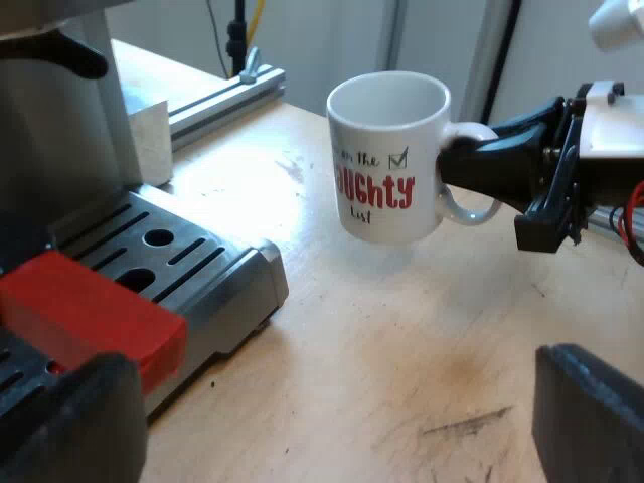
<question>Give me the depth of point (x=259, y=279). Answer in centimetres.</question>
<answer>39 centimetres</answer>
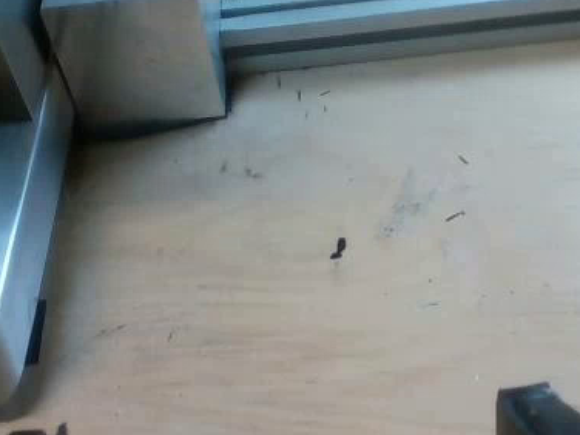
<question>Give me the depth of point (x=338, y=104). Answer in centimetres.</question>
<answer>50 centimetres</answer>
